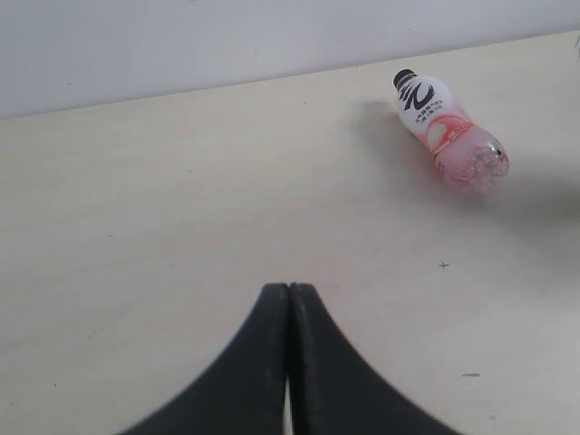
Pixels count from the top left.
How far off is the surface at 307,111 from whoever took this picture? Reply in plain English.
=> The picture puts the surface at 307,111 at a depth of 61.4 cm.
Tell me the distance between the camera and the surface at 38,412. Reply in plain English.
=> Measured from the camera, the surface at 38,412 is 33.1 cm away.
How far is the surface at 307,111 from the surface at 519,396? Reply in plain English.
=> The surface at 307,111 and the surface at 519,396 sit about 41.1 cm from each other.
